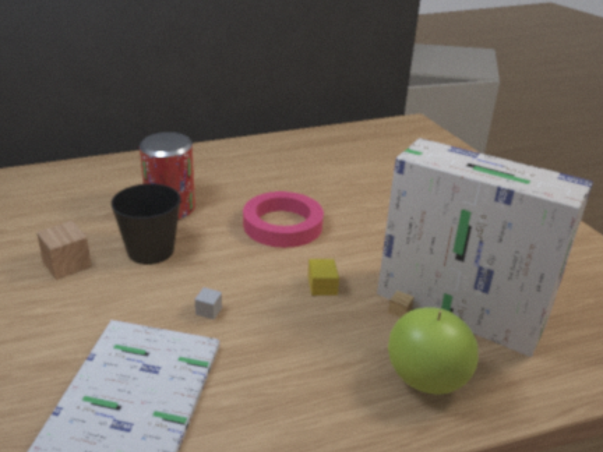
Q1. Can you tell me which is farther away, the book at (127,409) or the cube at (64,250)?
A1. The cube, I'd say.

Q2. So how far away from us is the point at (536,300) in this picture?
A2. It's roughly 63.7 cm from the lens.

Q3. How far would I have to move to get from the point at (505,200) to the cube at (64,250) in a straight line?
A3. Around 49.4 cm, point to point.

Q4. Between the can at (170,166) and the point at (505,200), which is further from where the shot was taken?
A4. Farther: the can at (170,166)

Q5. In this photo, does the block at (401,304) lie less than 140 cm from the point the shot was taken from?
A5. Yes

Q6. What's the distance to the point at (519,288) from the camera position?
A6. That's 64.0 cm.

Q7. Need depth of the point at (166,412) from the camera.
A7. Looks like 56.0 cm.

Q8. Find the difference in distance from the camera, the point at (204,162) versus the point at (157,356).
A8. by 39.5 cm

